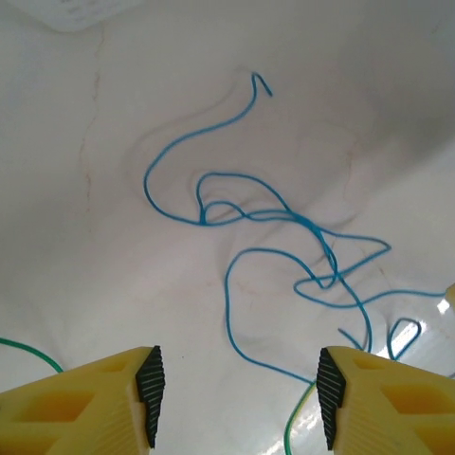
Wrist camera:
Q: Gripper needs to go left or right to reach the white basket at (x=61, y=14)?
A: The white basket at (x=61, y=14)? left.
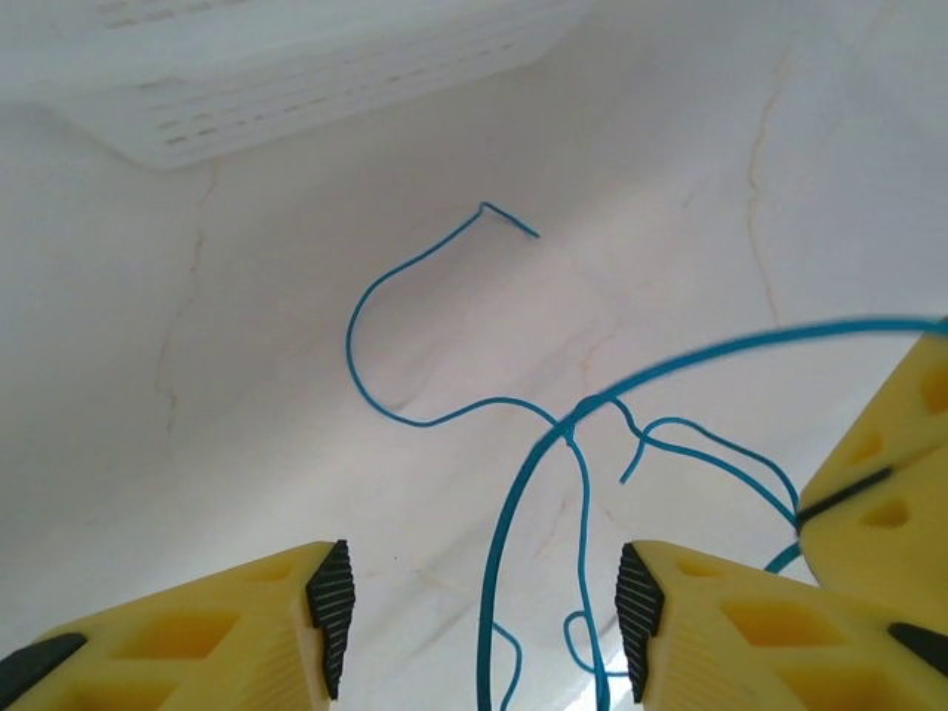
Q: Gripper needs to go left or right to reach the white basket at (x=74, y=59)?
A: The white basket at (x=74, y=59)? left.
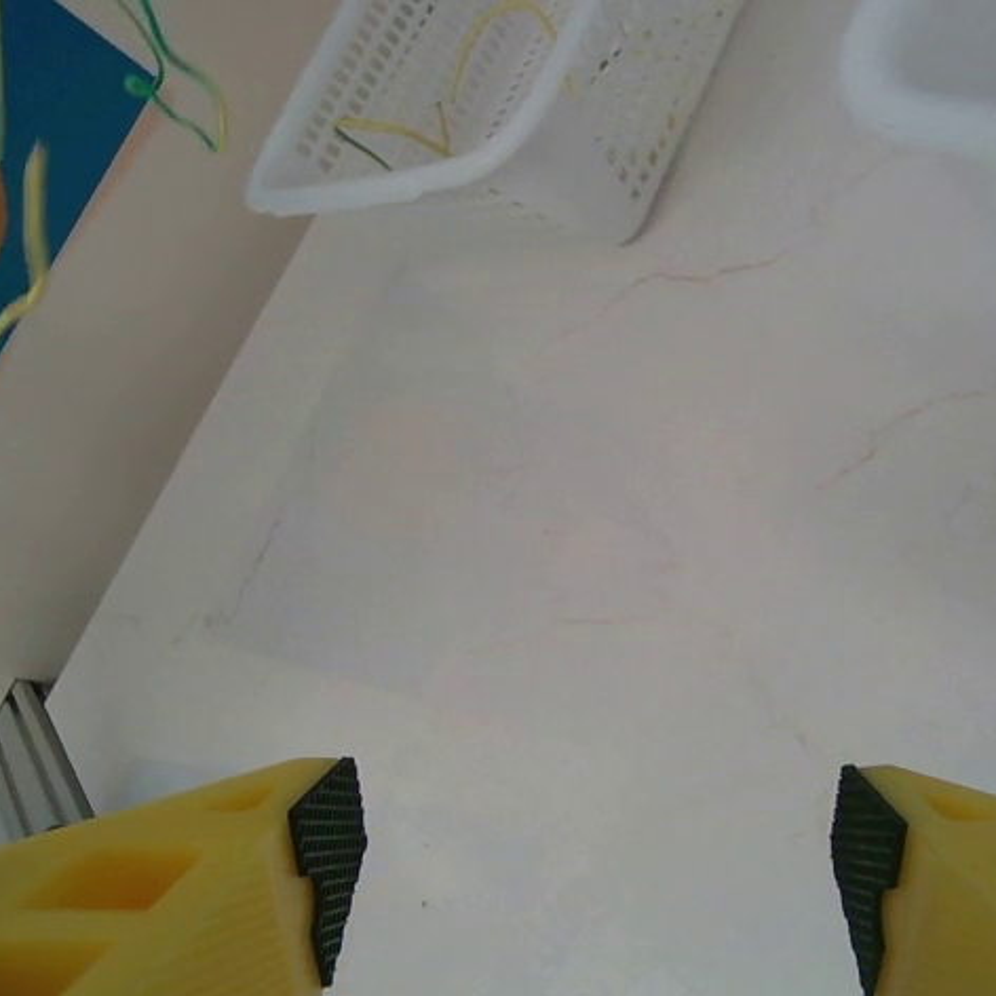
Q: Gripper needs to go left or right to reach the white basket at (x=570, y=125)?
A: The white basket at (x=570, y=125)? left.
